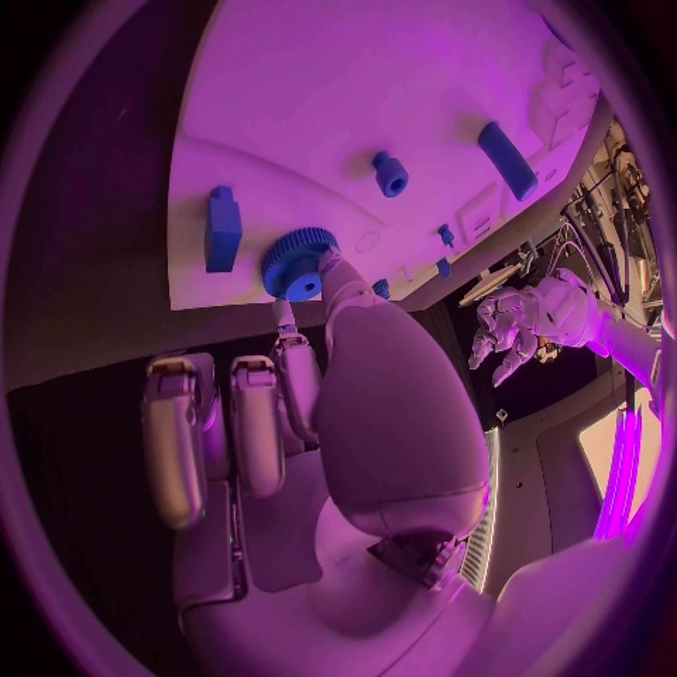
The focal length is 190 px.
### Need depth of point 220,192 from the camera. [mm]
approximately 65 millimetres

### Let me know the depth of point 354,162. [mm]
approximately 72 millimetres

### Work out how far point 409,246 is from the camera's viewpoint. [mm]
approximately 189 millimetres

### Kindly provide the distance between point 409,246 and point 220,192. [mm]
approximately 184 millimetres

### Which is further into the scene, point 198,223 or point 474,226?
point 474,226

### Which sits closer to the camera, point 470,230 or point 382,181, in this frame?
point 382,181

